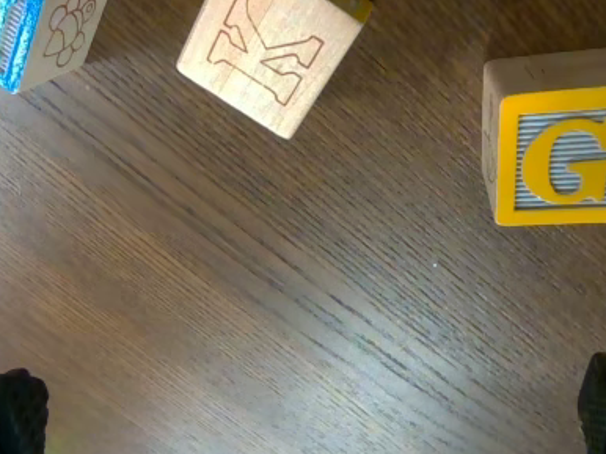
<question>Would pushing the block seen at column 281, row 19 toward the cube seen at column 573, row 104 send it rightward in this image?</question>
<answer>yes</answer>
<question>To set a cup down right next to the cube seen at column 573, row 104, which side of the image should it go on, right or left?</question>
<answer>right</answer>
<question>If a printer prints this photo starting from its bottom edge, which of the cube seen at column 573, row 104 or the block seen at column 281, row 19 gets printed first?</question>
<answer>the cube</answer>
